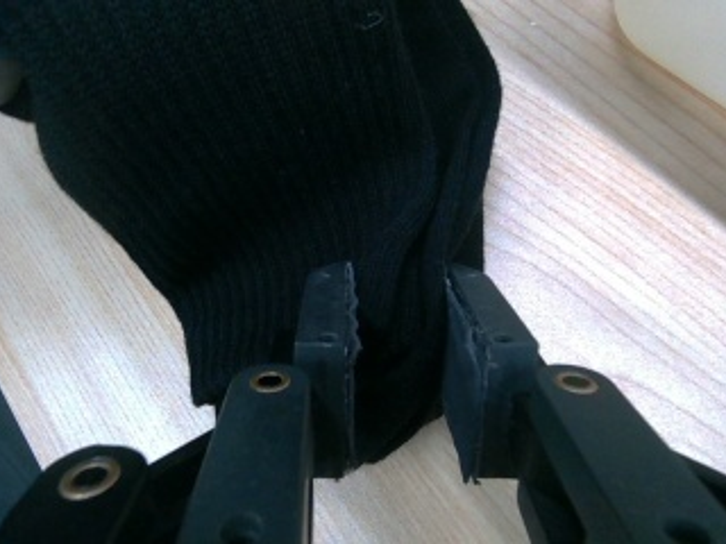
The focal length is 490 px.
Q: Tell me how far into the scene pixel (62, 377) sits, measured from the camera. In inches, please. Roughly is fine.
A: 6
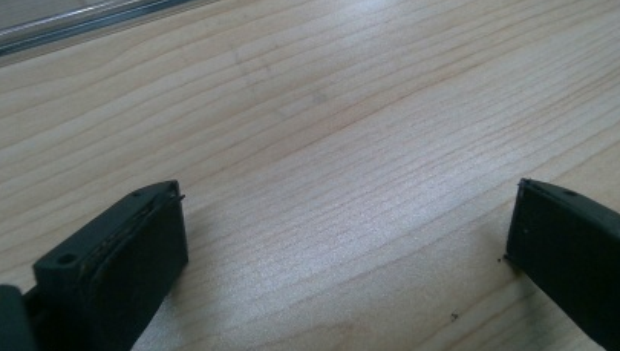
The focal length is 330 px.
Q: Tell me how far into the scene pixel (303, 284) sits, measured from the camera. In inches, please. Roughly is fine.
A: 4
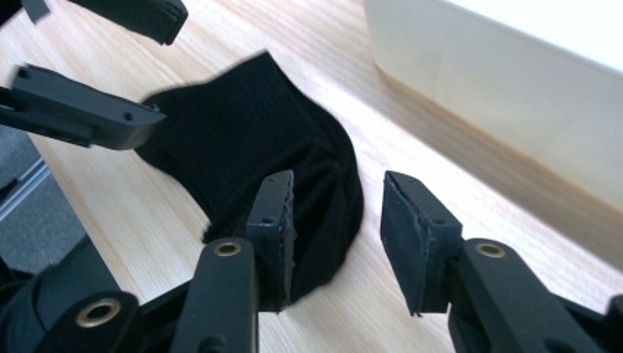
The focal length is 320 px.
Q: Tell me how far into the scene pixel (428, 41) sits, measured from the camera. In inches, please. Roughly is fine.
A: 5
